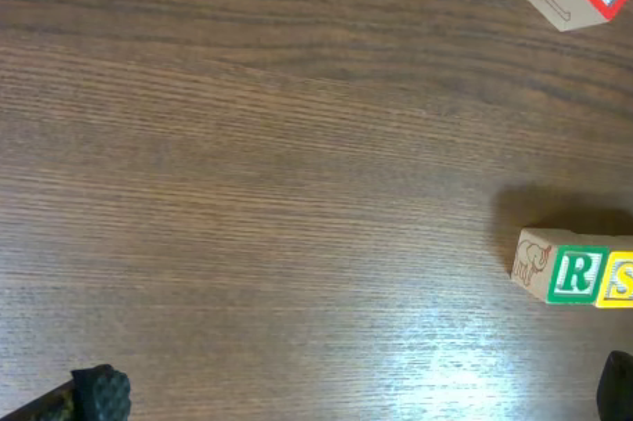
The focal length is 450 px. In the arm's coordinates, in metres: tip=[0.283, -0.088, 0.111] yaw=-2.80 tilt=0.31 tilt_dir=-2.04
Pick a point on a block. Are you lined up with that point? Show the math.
Block: at (578, 2)
Where the gripper would land: (288, 238)
Offset right in the image: about 0.122 m
Offset up in the image: about 0.104 m
Image right, in the arm's axes = (cos(yaw), sin(yaw)) = (cos(-2.80), sin(-2.80)) = (-0.942, -0.335)
Image up, in the arm's axes = (-sin(yaw), cos(yaw)) = (0.335, -0.942)
Move = offset right * image right + offset up * image up = 0.122 * (-0.942, -0.335) + 0.104 * (0.335, -0.942) = (-0.080, -0.139) m
Goal = tip + move = (0.283, -0.088) + (-0.080, -0.139) = (0.203, -0.227) m
Distance to move = sqrt((-0.080)^2 + (-0.139)^2) = 0.160 m
Lined up (within 0.02 m)? 0.160 >= 0.02, so no
